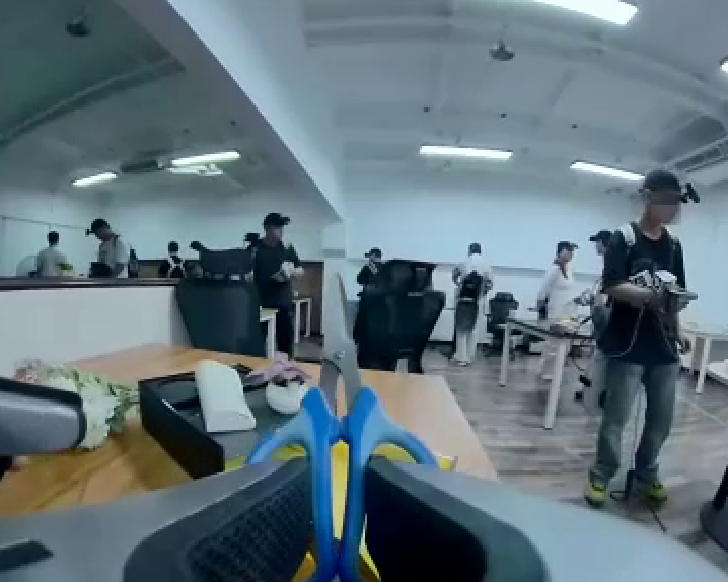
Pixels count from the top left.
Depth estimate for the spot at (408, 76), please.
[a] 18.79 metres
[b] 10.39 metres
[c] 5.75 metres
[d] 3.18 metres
d
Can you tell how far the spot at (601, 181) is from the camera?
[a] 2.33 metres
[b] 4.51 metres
b
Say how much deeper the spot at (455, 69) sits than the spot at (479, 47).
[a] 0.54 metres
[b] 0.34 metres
a
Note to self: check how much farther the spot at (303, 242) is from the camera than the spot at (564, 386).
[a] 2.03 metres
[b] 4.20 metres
a
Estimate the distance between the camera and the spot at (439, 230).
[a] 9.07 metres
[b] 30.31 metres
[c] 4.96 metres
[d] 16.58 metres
c
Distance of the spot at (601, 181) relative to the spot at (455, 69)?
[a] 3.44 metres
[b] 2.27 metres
a
